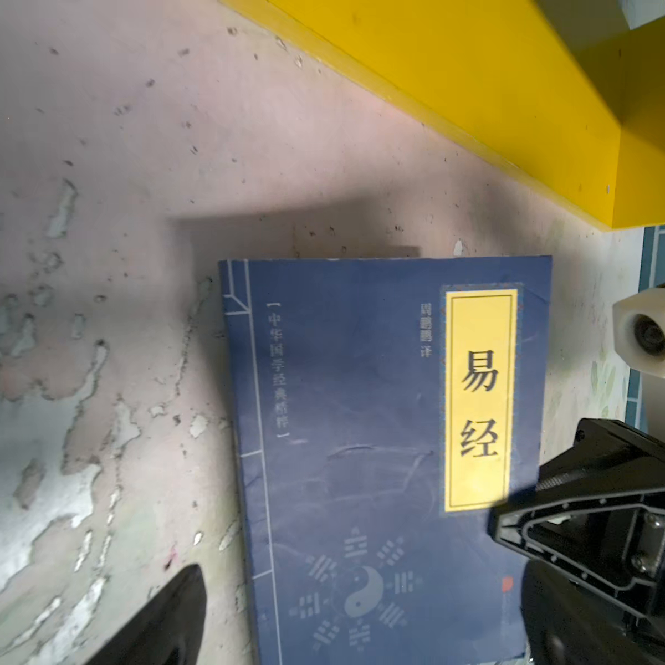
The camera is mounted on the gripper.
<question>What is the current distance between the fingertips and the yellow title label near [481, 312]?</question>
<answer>0.095 meters.</answer>
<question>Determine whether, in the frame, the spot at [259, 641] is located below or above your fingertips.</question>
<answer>Below.</answer>
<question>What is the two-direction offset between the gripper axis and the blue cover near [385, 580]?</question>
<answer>Right: 0.011 meters, down: 0.056 meters.</answer>
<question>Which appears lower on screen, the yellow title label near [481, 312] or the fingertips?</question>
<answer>The fingertips.</answer>
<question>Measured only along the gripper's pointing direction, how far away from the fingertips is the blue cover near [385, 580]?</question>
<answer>0.039 meters.</answer>
